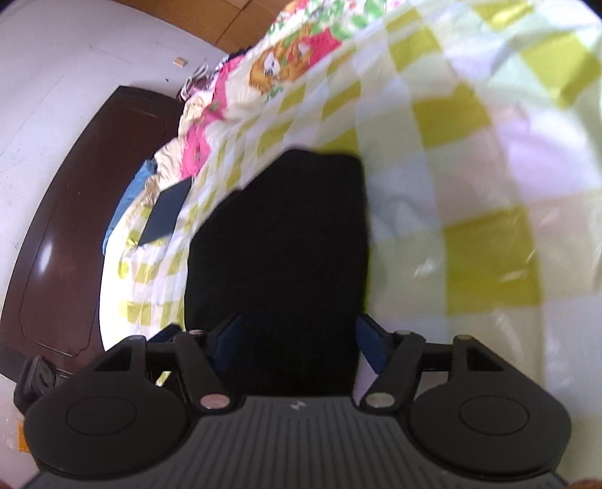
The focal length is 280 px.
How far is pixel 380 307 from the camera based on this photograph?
0.157m

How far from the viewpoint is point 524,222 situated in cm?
10.6

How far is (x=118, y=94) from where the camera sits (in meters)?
1.084

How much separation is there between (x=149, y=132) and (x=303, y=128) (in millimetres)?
1157

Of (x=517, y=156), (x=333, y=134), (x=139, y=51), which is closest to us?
(x=517, y=156)

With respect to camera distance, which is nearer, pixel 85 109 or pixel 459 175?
pixel 459 175

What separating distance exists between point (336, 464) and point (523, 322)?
11.1cm

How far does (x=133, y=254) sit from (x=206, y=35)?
6.441ft

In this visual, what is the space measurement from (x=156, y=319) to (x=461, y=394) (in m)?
0.575

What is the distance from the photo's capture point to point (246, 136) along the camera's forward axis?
42.2 cm

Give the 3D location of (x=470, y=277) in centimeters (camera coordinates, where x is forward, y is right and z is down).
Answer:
(12.3, 8.8, 1.3)

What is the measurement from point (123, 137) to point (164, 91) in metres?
0.569

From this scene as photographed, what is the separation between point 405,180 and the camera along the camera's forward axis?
0.170 meters

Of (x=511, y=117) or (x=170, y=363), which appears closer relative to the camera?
(x=170, y=363)

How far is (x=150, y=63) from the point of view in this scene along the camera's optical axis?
1.329 metres

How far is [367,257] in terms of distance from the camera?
0.573 feet

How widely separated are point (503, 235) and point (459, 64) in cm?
14.4

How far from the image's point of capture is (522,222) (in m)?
0.107

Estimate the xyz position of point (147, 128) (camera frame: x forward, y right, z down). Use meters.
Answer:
(1.108, -0.720, -0.587)

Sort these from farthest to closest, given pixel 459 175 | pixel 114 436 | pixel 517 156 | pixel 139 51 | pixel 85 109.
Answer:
pixel 139 51 > pixel 85 109 > pixel 459 175 > pixel 517 156 > pixel 114 436

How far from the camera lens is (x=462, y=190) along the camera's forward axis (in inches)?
5.45

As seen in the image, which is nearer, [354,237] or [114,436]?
[114,436]

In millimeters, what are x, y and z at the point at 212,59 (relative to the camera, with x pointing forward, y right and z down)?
(1693, -654, -1465)
